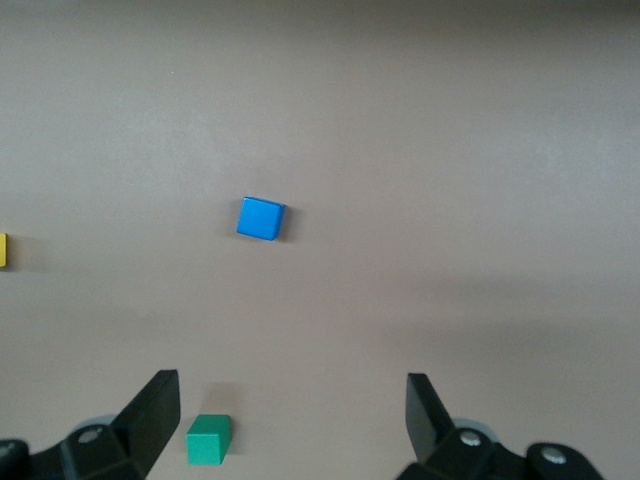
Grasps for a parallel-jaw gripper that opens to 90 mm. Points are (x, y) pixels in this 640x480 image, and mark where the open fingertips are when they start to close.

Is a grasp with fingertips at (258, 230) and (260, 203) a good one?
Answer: No

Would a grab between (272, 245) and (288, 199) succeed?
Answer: Yes

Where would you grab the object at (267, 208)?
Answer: [[237, 211], [289, 224]]

